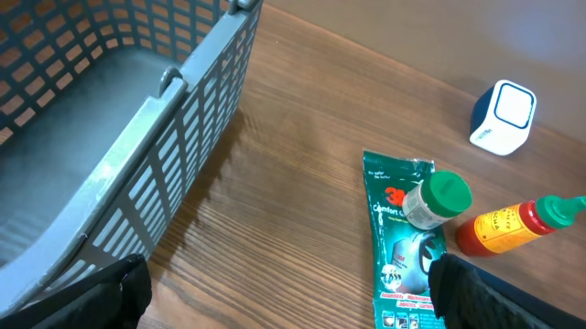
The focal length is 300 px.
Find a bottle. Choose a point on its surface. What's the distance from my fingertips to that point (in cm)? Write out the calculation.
Where the fingertips would meet: at (291, 270), depth ≈ 9.5 cm
Bottle: at (504, 228), depth ≈ 40.7 cm
Ahead = object depth − fingertip depth = 40.7 − 9.5 = 31.2 cm
Right of the fingertips ≈ 29.1 cm
Down from the fingertips ≈ 5.5 cm
Total distance = √(ahead² + right² + down²) = √(31.2² + 29.1² + 5.5²) = 43.0 cm
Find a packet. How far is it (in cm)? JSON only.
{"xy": [407, 246], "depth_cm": 44.9}
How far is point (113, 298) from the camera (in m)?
0.08
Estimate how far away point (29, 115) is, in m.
0.43
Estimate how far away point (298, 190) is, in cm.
47.4
